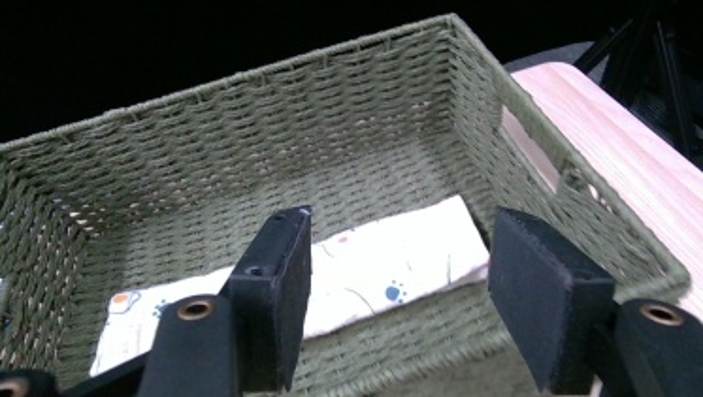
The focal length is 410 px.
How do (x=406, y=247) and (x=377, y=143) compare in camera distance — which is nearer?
(x=406, y=247)

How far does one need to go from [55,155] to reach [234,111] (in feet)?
0.470

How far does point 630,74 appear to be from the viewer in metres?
1.200

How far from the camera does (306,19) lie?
1.035 meters

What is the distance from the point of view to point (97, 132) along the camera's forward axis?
323 millimetres

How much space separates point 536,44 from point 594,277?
1584 millimetres

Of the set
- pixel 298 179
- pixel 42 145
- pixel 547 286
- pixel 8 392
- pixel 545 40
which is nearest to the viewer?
pixel 8 392

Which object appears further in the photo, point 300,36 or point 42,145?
point 300,36

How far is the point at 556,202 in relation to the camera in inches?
9.97

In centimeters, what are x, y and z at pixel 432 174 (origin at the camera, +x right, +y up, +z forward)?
(7.5, 2.3, 38.0)

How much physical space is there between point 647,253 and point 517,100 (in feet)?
0.405

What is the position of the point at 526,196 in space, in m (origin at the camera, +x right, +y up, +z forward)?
(0.127, 0.001, 0.293)

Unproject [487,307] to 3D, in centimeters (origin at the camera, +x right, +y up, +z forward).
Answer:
(9.7, -7.8, 28.9)

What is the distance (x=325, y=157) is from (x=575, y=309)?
0.344m

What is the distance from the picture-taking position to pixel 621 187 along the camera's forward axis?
1.133 ft

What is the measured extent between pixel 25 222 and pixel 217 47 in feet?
2.472

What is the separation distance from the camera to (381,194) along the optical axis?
14.68 inches

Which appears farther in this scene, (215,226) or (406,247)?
(215,226)

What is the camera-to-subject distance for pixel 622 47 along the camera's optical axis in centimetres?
115.7

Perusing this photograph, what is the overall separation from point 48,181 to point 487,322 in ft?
1.200

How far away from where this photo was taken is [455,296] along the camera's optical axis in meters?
0.298

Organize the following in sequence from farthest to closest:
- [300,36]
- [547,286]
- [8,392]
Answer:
[300,36] > [547,286] > [8,392]

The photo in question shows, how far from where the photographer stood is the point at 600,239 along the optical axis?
21.7 centimetres
